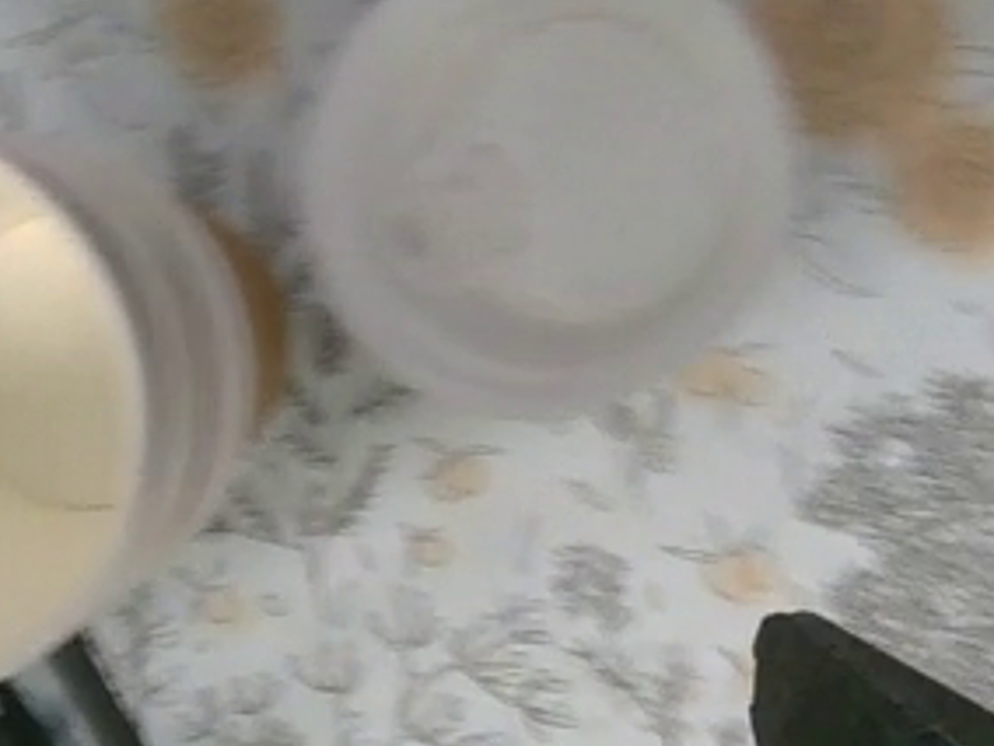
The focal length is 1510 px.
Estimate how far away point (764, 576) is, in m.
0.35
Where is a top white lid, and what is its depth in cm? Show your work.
Position in the image: (554, 138)
Endpoints: (318, 119), (779, 234)
Span in pixels = sqrt((779 - 318)^2 + (234 - 119)^2) = 475 px
True span ≈ 9.2 cm
Depth = focal length * true span / span in pixels = 1510 * 9.2 / 475 = 29.2 cm
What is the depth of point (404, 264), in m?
0.30
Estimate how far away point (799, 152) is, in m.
0.33
